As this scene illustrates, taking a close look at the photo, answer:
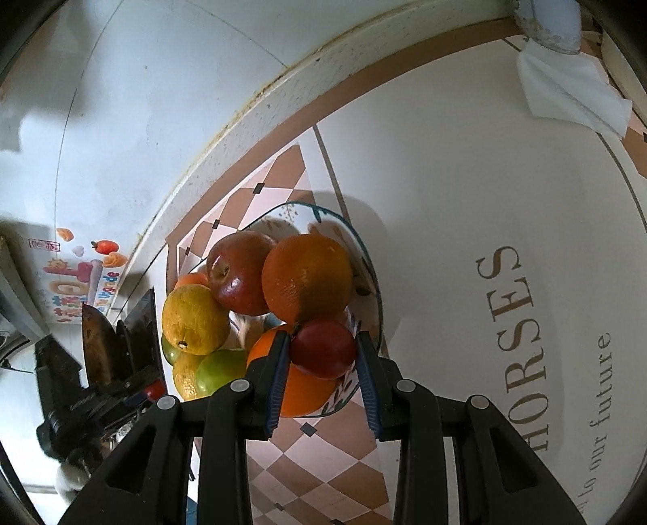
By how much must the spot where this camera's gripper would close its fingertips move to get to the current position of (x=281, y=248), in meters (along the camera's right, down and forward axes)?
(-0.024, -0.050, 0.007)

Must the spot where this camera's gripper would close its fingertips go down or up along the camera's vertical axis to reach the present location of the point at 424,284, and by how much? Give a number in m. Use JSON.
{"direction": "up", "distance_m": 0.030}

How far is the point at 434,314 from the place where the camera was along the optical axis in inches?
5.62

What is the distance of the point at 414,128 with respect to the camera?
15.8 centimetres

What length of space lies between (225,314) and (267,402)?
5.06 inches

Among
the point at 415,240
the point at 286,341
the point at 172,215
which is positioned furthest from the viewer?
the point at 172,215

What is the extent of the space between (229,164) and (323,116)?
0.139 metres

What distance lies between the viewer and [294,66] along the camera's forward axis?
0.182 meters

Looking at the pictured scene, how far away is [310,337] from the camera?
10.7 centimetres

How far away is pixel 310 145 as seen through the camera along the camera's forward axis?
0.215 meters

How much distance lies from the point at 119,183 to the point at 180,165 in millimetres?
98

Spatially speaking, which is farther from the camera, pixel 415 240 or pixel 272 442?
pixel 272 442

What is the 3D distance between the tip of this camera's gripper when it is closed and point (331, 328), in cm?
2.4

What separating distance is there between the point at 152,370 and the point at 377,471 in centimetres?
24.1

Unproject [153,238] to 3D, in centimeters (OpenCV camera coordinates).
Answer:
(-30.3, -6.4, 37.3)

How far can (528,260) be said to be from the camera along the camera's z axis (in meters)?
0.111

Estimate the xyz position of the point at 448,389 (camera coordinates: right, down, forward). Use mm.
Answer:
(79, 72, 131)

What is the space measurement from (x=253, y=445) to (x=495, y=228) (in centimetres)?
30.1

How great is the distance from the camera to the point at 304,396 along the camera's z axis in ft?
0.432

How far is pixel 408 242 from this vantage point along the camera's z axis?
0.157 meters

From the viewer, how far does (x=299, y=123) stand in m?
0.227

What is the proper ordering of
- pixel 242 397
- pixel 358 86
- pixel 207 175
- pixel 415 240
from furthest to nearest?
1. pixel 207 175
2. pixel 358 86
3. pixel 415 240
4. pixel 242 397

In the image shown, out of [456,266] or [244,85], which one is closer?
[456,266]

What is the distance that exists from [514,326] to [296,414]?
0.472ft

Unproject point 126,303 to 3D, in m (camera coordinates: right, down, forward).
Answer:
(-0.599, 0.089, 0.590)

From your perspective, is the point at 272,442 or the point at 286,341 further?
the point at 272,442

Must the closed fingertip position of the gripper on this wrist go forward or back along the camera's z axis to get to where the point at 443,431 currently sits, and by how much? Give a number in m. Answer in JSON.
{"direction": "back", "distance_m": 0.071}
